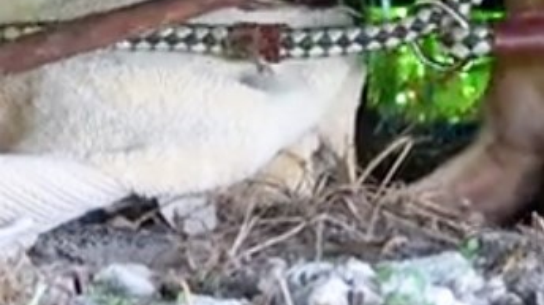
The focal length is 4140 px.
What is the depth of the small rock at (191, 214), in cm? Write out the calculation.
Opposite edges: (159, 212), (217, 212)
True size ≈ 2.8 cm
Size in the image = 217 - 159 = 58 px
Depth = focal length · true size / size in the image = 4140 · 2.8 / 58 = 199.9 cm
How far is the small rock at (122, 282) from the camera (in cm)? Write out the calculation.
Opposite edges: (94, 275), (156, 285)
True size ≈ 2.8 cm
Size in the image = √((156 - 94)² + (285 - 275)²) = 63 px
Depth = focal length · true size / size in the image = 4140 · 2.8 / 63 = 184.0 cm
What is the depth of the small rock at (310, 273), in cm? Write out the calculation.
Opposite edges: (285, 276), (334, 269)
True size ≈ 2.2 cm
Size in the image = √((334 - 285)² + (276 - 269)²) = 49 px
Depth = focal length · true size / size in the image = 4140 · 2.2 / 49 = 185.9 cm
